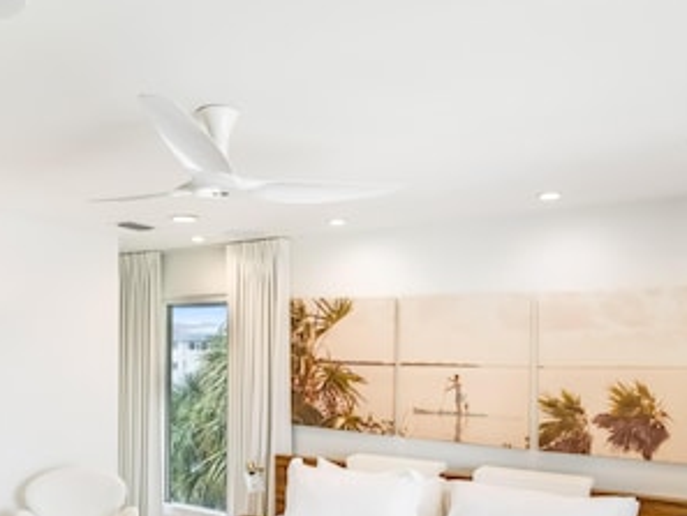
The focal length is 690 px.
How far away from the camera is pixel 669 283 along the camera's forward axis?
4.07 meters

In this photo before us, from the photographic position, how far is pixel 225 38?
6.70 ft

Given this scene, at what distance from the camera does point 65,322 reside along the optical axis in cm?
465

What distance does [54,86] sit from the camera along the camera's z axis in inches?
91.5

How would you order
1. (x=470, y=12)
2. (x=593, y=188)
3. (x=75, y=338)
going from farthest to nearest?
(x=75, y=338), (x=593, y=188), (x=470, y=12)

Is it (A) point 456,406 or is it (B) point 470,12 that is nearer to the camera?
(B) point 470,12

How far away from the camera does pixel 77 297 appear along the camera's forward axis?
15.6ft

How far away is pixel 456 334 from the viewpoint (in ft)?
15.0

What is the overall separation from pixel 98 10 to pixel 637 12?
1.40m

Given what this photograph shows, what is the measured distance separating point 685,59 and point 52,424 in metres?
4.06

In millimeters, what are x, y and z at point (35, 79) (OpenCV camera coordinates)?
(-1019, -580, 2259)

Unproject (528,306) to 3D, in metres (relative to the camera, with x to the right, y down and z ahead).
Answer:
(1.09, 0.32, 4.39)

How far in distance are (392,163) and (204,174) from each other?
114 centimetres

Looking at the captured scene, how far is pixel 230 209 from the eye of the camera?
4.25 m

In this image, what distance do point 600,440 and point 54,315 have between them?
354 centimetres

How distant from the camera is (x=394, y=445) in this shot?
4692 millimetres

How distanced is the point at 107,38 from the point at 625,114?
6.13 feet

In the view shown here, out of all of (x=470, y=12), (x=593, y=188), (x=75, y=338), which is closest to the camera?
(x=470, y=12)

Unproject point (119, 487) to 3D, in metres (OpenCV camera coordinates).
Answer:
(-1.53, 1.56, 4.39)

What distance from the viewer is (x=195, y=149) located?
2.25 meters

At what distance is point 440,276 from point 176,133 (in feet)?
9.36

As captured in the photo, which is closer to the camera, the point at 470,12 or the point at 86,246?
the point at 470,12
